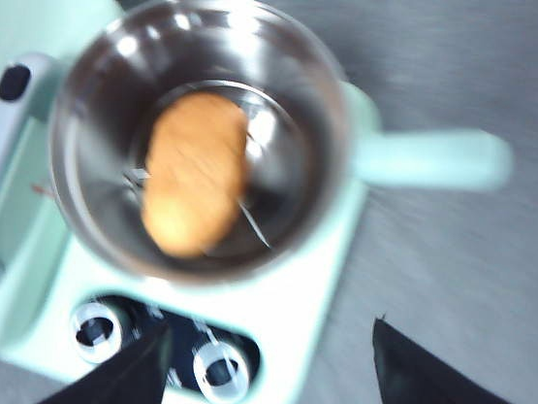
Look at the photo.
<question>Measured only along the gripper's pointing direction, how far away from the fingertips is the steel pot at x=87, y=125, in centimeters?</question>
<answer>About 12.4 centimeters</answer>
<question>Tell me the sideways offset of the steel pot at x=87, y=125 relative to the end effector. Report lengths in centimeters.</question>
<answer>9.3 centimeters left</answer>
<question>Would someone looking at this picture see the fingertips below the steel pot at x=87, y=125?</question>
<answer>Yes</answer>
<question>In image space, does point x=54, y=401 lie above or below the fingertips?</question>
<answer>Below</answer>
